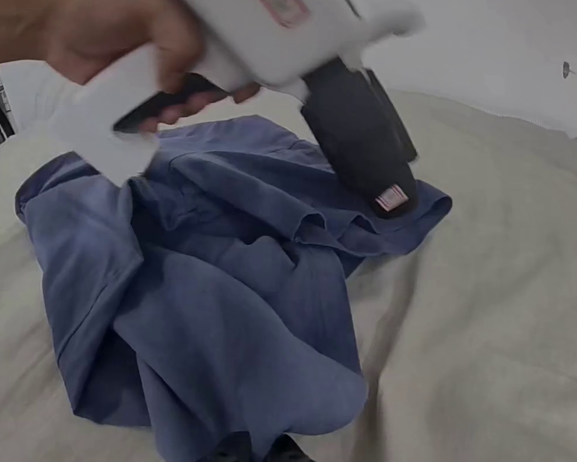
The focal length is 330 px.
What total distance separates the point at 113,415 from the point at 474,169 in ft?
1.34

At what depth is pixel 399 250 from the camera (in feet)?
0.73

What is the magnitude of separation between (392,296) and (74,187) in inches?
11.21

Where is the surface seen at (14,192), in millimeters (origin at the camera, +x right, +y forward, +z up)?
(-416, 395, 81)

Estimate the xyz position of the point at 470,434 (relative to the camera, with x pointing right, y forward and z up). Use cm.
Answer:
(8.8, 12.0, -9.0)

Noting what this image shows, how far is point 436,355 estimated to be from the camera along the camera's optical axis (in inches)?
6.22

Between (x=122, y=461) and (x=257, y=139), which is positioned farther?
(x=257, y=139)

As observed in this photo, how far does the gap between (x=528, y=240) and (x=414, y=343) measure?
0.547 ft

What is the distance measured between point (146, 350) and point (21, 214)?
30.4 centimetres

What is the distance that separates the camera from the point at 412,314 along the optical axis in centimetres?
18.1

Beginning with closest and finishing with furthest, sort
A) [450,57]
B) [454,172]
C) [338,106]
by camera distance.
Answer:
[338,106], [454,172], [450,57]

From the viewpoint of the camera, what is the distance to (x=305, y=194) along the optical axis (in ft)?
0.81

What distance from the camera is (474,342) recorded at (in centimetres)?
16.3

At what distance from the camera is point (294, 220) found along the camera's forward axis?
19.4 cm

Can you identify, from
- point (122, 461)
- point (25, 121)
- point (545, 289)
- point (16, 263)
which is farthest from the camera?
point (25, 121)

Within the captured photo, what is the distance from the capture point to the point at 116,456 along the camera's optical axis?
11.4 centimetres

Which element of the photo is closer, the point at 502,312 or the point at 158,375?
the point at 158,375

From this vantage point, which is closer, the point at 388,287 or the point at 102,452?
the point at 102,452

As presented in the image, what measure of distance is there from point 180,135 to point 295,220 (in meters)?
0.26

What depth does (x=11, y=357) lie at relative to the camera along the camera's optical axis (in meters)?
0.16

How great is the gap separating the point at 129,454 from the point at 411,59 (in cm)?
102.0

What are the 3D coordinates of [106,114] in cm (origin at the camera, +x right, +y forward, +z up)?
(-8.9, 14.7, 6.3)

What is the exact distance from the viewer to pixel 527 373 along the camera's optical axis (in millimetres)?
142
